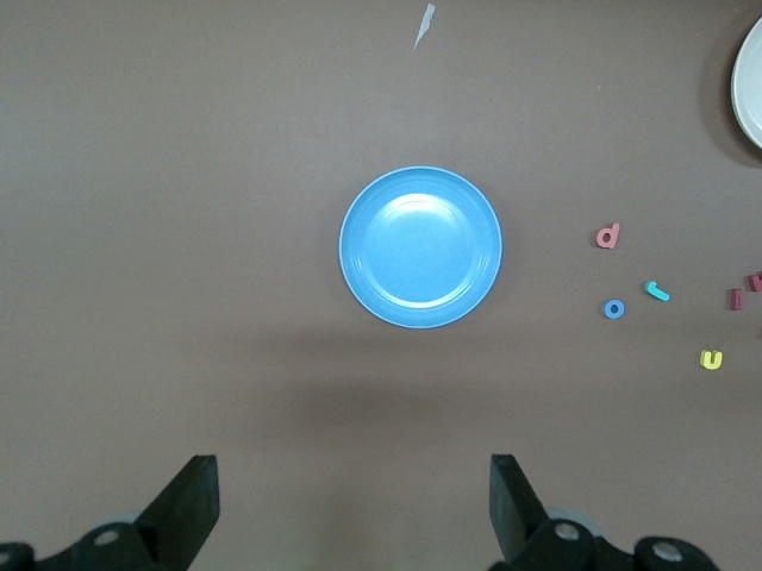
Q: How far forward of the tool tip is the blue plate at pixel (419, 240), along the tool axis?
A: 423 millimetres.
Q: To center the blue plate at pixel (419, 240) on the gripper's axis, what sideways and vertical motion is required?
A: Right by 53 millimetres, up by 88 millimetres.
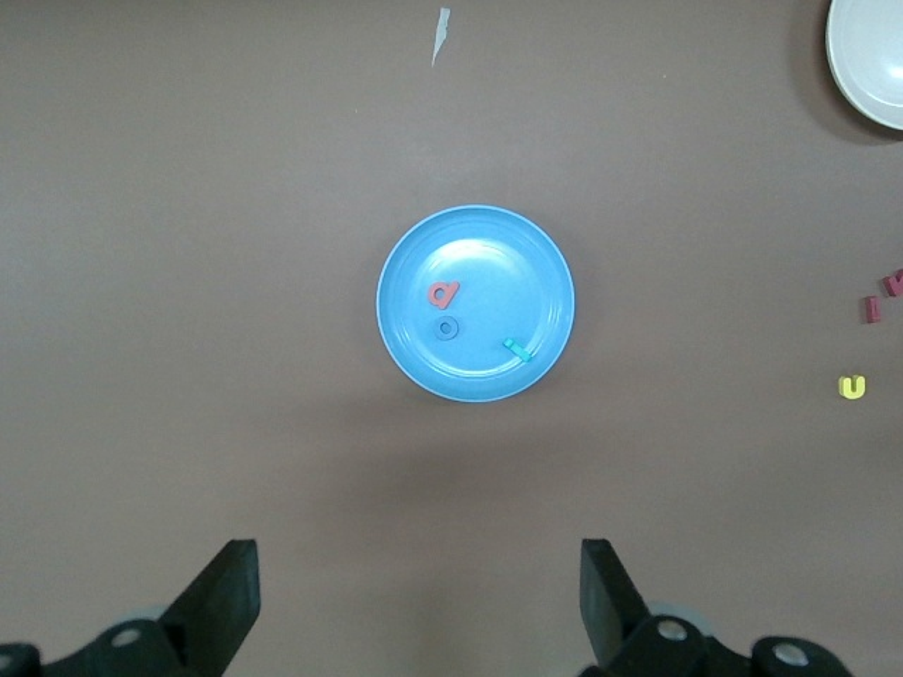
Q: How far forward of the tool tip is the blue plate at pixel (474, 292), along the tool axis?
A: 406 millimetres.
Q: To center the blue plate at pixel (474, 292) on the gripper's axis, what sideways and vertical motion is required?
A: Right by 29 millimetres, up by 80 millimetres.
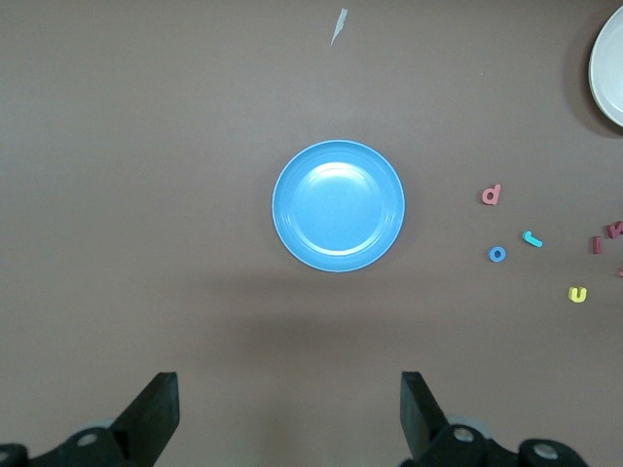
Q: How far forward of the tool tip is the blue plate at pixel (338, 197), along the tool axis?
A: 424 millimetres.
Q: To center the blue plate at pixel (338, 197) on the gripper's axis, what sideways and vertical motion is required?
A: Right by 46 millimetres, up by 88 millimetres.
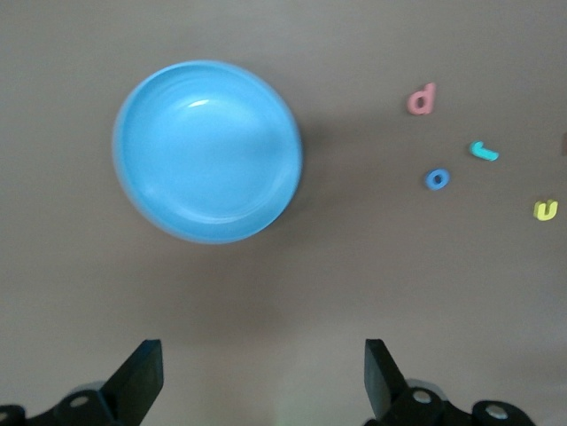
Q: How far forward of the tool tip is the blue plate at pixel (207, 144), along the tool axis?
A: 230 millimetres.
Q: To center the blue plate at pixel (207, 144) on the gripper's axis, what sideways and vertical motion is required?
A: Left by 78 millimetres, up by 123 millimetres.
